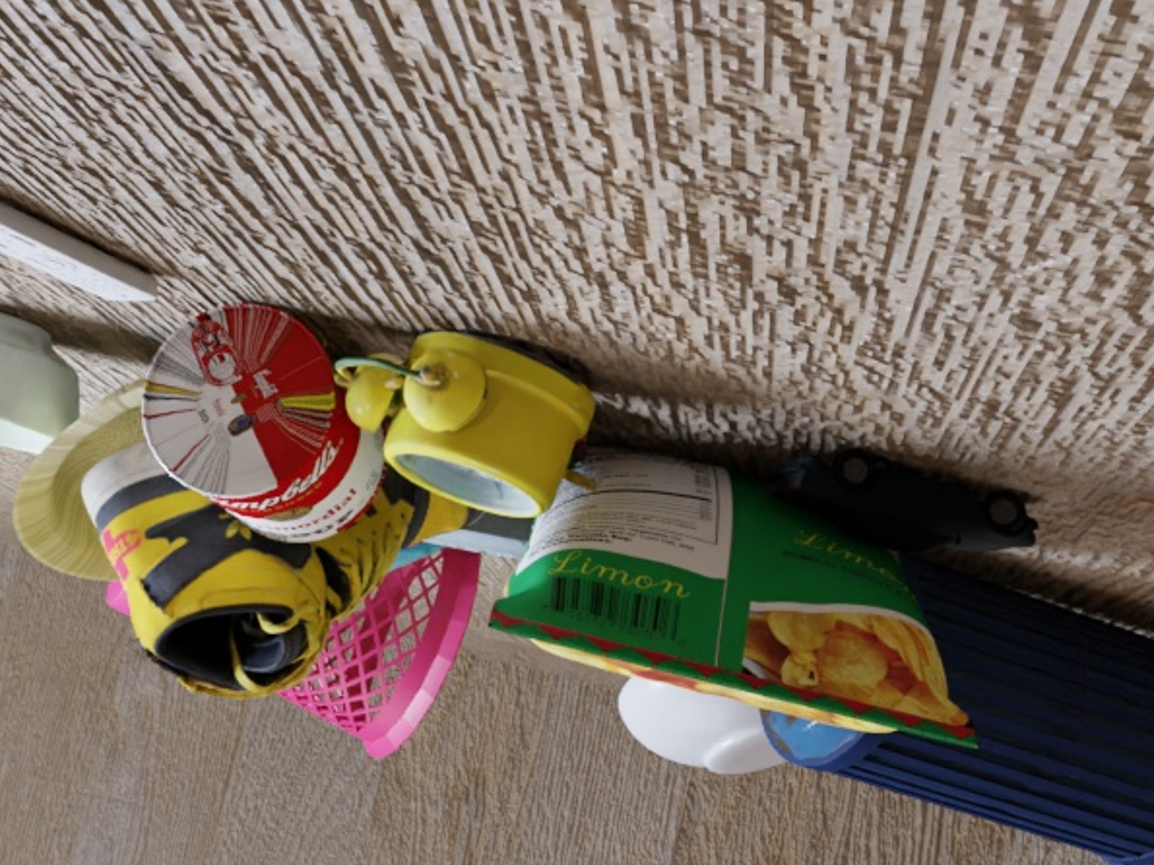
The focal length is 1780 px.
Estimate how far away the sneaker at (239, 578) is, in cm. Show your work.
Opposite edges: (84, 479), (469, 518)
Real size across the view ~ 20.1 cm
Apparent size = sqrt((469 - 84)**2 + (518 - 479)**2) = 387 px
Depth = focal length * real size / apparent size = 1780 * 20.1 / 387 = 92.4 cm
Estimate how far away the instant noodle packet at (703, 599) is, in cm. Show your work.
Opposite edges: (492, 607), (972, 728)
Real size across the view ~ 22.8 cm
Apparent size = sqrt((972 - 492)**2 + (728 - 607)**2) = 495 px
Depth = focal length * real size / apparent size = 1780 * 22.8 / 495 = 82.0 cm
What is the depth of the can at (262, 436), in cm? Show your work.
Opposite edges: (144, 435), (379, 435)
Real size across the view ~ 10.8 cm
Apparent size = 379 - 144 = 235 px
Depth = focal length * real size / apparent size = 1780 * 10.8 / 235 = 81.8 cm
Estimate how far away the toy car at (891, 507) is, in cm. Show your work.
Opposite edges: (777, 471), (1035, 543)
Real size across the view ~ 11.5 cm
Apparent size = sqrt((1035 - 777)**2 + (543 - 471)**2) = 268 px
Depth = focal length * real size / apparent size = 1780 * 11.5 / 268 = 76.4 cm
